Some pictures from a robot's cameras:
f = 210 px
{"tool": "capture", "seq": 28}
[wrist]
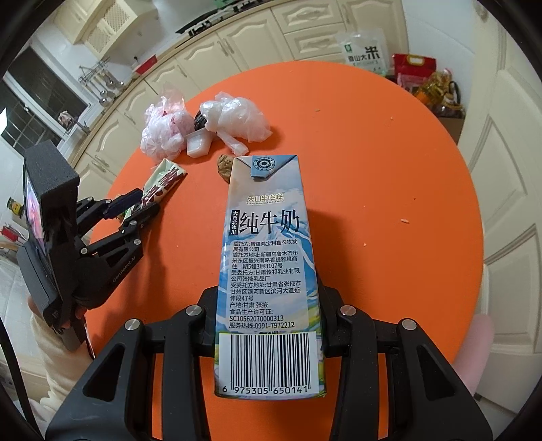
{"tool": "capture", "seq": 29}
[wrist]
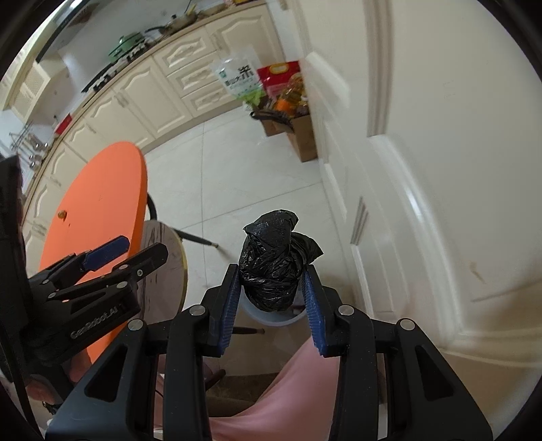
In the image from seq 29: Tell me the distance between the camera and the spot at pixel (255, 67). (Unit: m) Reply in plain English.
The z-distance from the camera to the spot at pixel (255, 67) is 1.155 m.

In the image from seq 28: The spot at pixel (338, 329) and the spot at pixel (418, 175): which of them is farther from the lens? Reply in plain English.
Between the spot at pixel (338, 329) and the spot at pixel (418, 175), the one lying at greater depth is the spot at pixel (418, 175).

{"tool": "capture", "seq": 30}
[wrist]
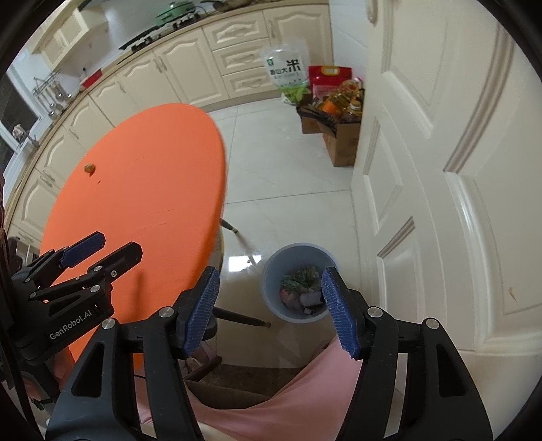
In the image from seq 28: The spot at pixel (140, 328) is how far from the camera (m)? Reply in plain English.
The spot at pixel (140, 328) has a depth from the camera of 0.063 m.

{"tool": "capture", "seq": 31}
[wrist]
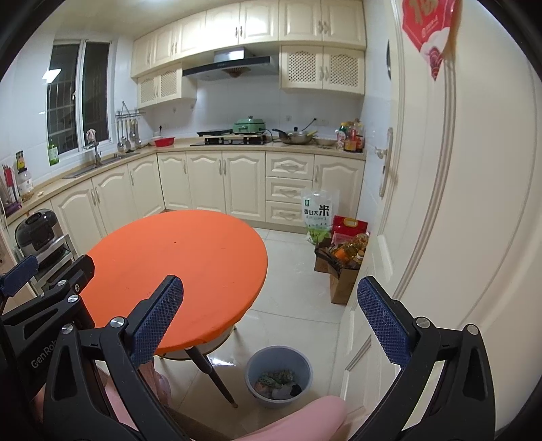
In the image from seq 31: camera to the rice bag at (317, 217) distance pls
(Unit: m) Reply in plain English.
The rice bag at (317, 217) appears at a camera distance of 1.731 m.

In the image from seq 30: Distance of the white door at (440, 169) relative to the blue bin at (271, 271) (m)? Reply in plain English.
The blue bin at (271, 271) and the white door at (440, 169) are 0.577 m apart.

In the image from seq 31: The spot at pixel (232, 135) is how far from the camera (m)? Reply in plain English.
The spot at pixel (232, 135) sits 1.928 m from the camera.

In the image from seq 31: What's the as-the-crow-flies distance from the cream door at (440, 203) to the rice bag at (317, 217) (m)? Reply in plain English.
A straight line from the cream door at (440, 203) to the rice bag at (317, 217) would be 1.455 m long.

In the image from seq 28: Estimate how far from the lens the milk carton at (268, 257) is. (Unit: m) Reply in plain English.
Relative to the camera, the milk carton at (268, 257) sits at a depth of 0.085 m.

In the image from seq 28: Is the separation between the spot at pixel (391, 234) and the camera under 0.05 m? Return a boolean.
false

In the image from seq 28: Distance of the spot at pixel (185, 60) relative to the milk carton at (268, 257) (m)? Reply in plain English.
A straight line from the milk carton at (268, 257) to the spot at pixel (185, 60) would be 1.824 m long.

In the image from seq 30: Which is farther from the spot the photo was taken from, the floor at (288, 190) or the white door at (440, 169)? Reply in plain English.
When the floor at (288, 190) and the white door at (440, 169) are compared by camera distance, the farther is the floor.

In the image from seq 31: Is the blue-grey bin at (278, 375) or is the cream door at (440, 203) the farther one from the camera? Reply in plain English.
Comparing the blue-grey bin at (278, 375) with the cream door at (440, 203), the object at greater depth is the blue-grey bin.

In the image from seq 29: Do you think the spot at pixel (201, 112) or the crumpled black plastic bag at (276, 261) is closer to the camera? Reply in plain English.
Weighing the spot at pixel (201, 112) against the crumpled black plastic bag at (276, 261) for camera distance, the nearer is the crumpled black plastic bag at (276, 261).

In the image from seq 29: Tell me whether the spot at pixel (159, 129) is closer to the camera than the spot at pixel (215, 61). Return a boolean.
false

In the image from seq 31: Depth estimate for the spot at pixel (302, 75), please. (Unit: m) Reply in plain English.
The spot at pixel (302, 75) has a depth from the camera of 1.570 m.

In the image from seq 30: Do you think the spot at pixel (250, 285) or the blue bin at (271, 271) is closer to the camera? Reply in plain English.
Of the spot at pixel (250, 285) and the blue bin at (271, 271), the camera is closer to the blue bin at (271, 271).

